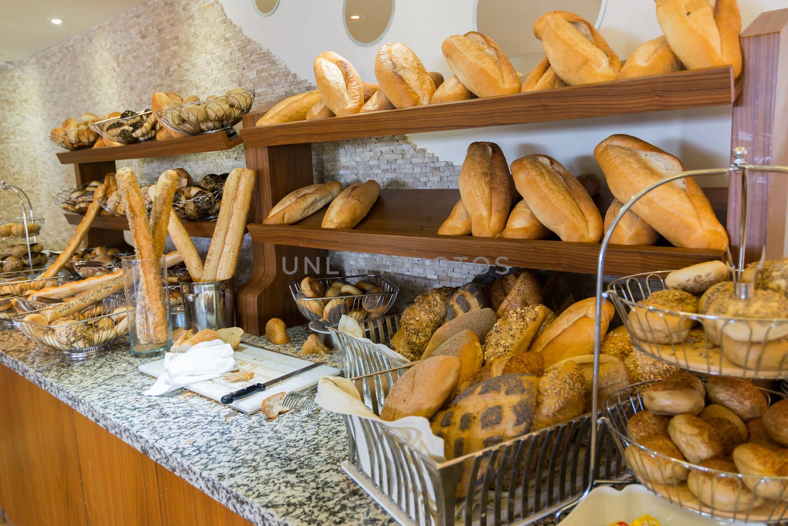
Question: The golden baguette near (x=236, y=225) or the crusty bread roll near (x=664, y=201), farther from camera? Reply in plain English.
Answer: In this photo, of the golden baguette near (x=236, y=225) and the crusty bread roll near (x=664, y=201), the more distant one is the golden baguette.

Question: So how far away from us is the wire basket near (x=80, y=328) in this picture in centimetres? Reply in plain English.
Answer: By my estimate, the wire basket near (x=80, y=328) is 215 cm from the camera.

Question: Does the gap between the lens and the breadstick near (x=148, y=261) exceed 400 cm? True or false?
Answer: false

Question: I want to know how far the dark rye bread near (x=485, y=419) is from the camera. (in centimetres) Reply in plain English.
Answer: The dark rye bread near (x=485, y=419) is at a depth of 129 cm.

